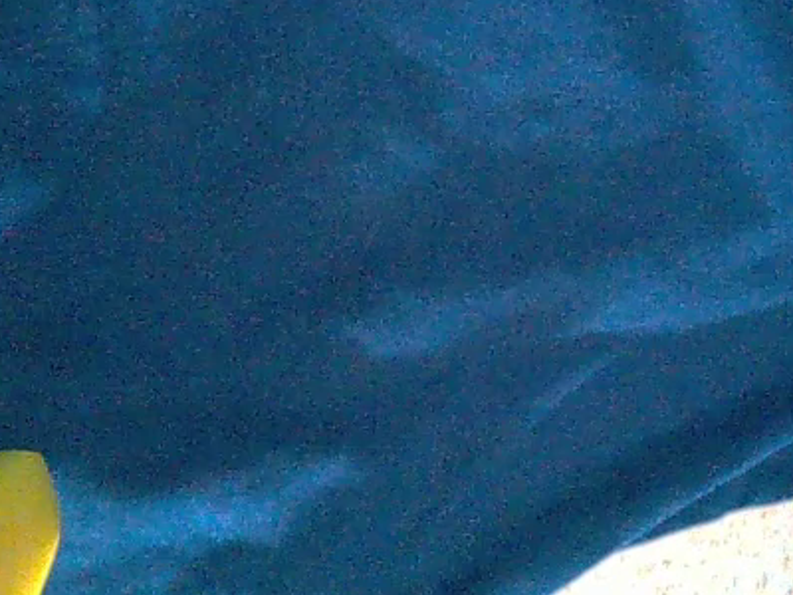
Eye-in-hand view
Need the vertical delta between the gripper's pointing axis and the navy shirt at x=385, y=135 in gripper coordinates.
0.005m up.
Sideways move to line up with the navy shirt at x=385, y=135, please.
0.012m to the left.
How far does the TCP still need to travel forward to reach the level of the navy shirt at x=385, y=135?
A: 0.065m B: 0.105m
B
